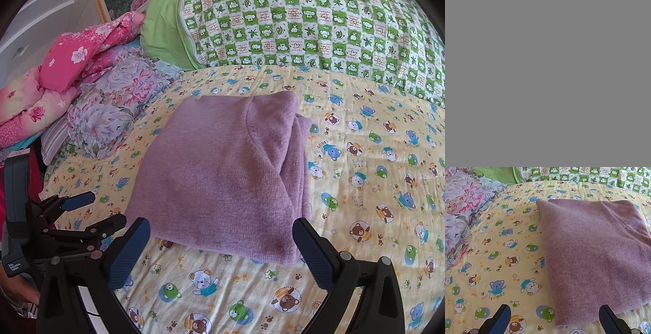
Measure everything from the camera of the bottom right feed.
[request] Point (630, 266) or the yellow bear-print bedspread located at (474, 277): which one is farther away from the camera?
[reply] yellow bear-print bedspread located at (474, 277)
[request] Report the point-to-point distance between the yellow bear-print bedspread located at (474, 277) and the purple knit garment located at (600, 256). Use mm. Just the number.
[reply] 233
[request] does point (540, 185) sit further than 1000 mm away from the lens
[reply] no
